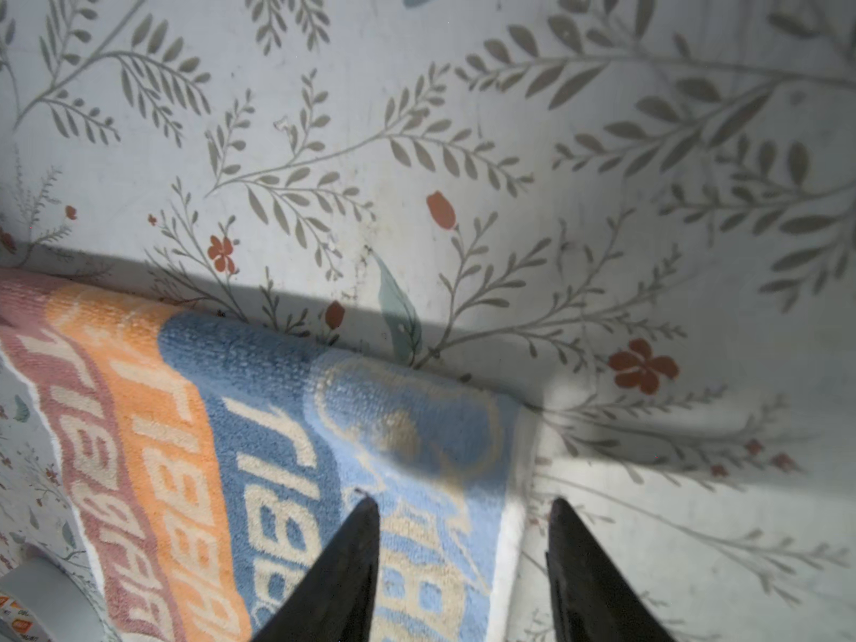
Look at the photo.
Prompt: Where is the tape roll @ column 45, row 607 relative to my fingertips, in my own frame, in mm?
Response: Left 320 millimetres; down 227 millimetres; forward 93 millimetres.

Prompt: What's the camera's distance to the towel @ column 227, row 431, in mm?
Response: 142 millimetres.

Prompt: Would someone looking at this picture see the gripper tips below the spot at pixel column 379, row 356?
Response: Yes.

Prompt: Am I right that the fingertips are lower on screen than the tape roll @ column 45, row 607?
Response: No.

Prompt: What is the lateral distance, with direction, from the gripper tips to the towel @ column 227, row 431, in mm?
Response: Left 92 millimetres.

